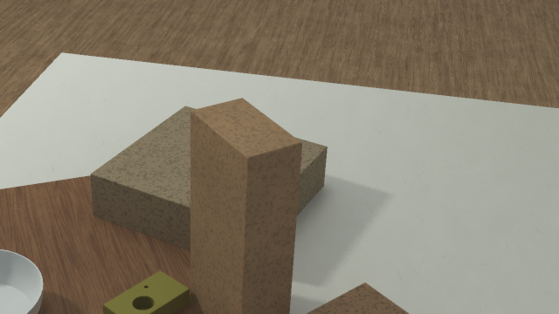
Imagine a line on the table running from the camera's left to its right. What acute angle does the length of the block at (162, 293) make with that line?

roughly 49 degrees

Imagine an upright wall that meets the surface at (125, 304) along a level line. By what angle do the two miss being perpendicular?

roughly 0 degrees

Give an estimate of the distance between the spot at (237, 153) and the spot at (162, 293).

roughly 22.6 centimetres

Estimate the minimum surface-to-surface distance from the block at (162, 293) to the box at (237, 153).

roughly 0.4 centimetres

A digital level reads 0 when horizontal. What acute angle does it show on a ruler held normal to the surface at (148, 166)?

roughly 90 degrees

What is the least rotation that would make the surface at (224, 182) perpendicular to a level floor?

roughly 0 degrees

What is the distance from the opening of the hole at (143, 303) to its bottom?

roughly 1.6 centimetres

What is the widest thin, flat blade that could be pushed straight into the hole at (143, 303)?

roughly 2.3 centimetres

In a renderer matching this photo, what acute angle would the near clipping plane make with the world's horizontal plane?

roughly 60 degrees

